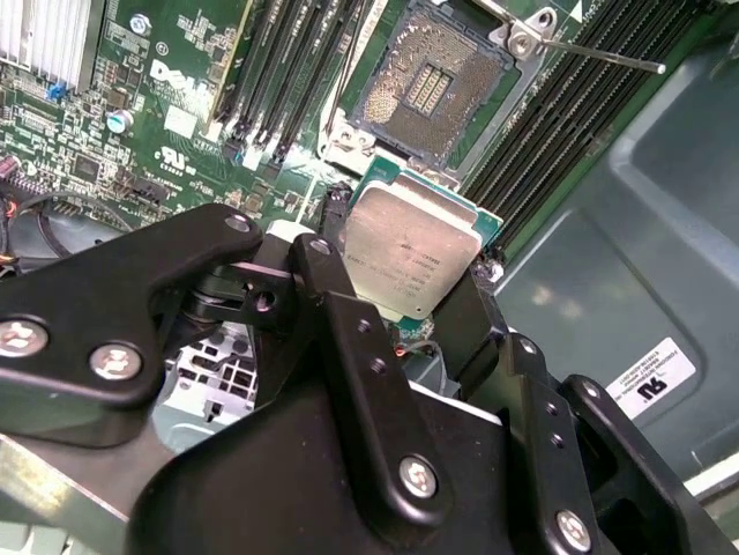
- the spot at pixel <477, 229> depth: 0.151 m
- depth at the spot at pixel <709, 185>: 0.167 m
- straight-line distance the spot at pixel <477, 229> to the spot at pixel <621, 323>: 0.074 m
